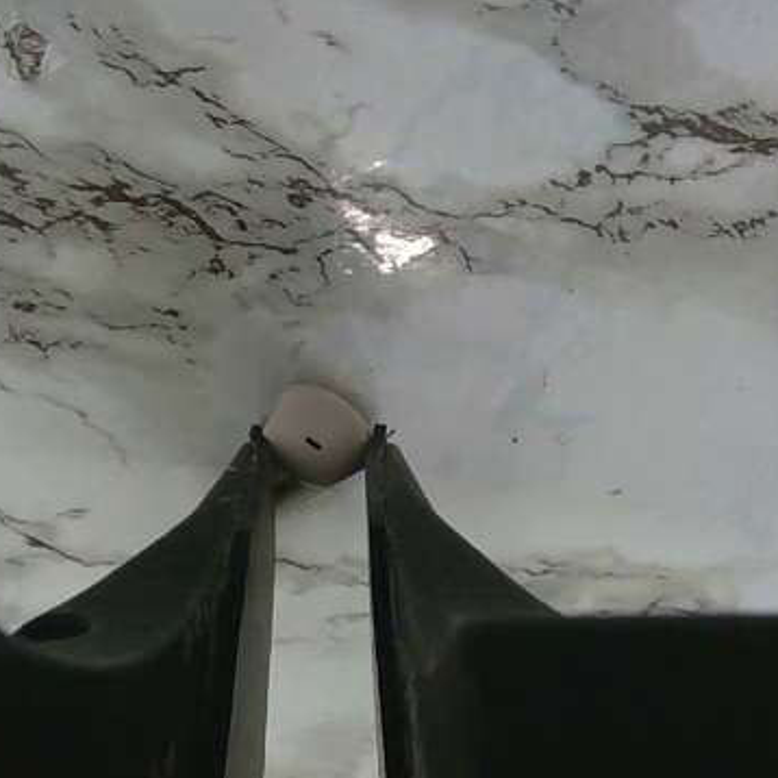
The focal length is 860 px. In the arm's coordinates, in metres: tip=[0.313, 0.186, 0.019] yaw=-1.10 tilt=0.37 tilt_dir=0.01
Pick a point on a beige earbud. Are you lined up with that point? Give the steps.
Beige earbud: pixel (316, 433)
Spot straight below the gripper: (322, 457)
Error right in the picture ~ -0.001 m
Error up in the picture ~ 0.005 m
Picture right, in the arm's axes = (cos(yaw), sin(yaw)) = (cos(-1.10), sin(-1.10)) = (0.454, -0.891)
Picture up, in the arm's axes = (-sin(yaw), cos(yaw)) = (0.891, 0.454)
Move = error right * picture right + error up * picture up = -0.001 * (0.454, -0.891) + 0.005 * (0.891, 0.454) = (0.004, 0.003) m
Target = tip + move = (0.313, 0.186) + (0.004, 0.003) = (0.317, 0.189) m
Length of the move = sqrt(0.004**2 + 0.003**2) = 0.005 m
Lined up (within 0.02 m)? 0.005 < 0.02, so yes
